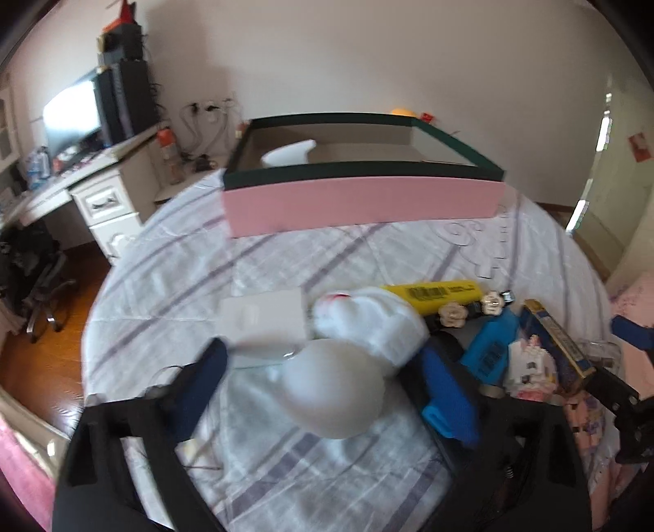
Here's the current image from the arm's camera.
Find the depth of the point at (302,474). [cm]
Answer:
8.6 cm
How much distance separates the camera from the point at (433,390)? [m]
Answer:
0.085 m
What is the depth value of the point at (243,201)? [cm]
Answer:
19.1 cm
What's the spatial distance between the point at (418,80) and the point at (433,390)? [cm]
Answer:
149.0 cm
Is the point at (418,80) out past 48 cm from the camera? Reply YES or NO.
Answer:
YES
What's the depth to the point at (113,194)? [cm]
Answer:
67.2 cm
